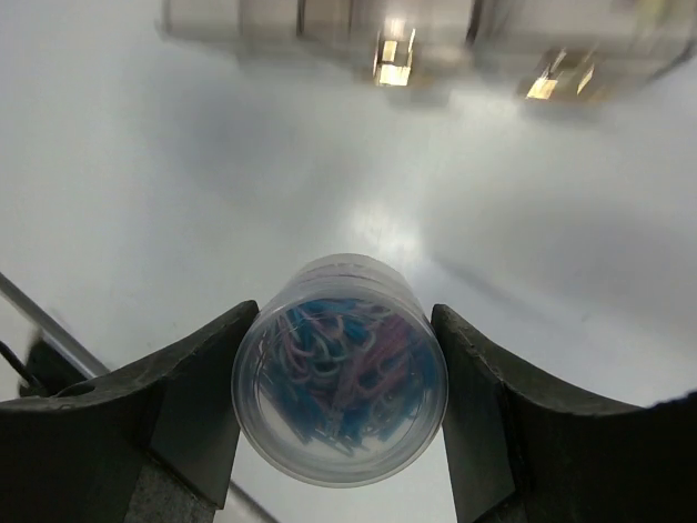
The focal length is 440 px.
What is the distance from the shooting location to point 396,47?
0.795 ft

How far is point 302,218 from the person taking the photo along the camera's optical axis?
28.8 cm

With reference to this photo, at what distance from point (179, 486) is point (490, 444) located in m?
0.065

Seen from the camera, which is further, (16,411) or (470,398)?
(470,398)

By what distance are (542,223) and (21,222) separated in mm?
430

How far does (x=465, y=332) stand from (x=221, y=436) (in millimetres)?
71

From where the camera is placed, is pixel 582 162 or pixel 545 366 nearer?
pixel 582 162

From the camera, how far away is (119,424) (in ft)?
0.227

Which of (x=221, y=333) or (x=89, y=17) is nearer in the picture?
(x=221, y=333)

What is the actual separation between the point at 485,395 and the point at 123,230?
0.337 meters

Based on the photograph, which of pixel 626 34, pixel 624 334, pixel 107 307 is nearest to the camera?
pixel 626 34

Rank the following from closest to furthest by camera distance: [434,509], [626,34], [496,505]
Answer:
[496,505] < [626,34] < [434,509]

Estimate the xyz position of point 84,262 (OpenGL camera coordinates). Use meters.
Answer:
(-0.225, -0.001, -0.375)

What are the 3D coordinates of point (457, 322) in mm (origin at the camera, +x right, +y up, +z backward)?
(31, -17, -122)

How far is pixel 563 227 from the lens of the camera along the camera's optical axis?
0.758 ft

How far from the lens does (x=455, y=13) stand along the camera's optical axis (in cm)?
22.8

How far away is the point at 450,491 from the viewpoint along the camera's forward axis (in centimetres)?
29.1

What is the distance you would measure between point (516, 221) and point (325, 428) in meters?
0.171

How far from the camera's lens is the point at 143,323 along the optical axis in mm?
364

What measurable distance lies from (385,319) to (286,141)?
7.68 inches

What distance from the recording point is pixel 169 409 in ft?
0.283

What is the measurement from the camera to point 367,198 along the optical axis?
26.9cm

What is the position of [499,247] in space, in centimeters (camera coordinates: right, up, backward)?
(8.6, 0.8, -24.6)
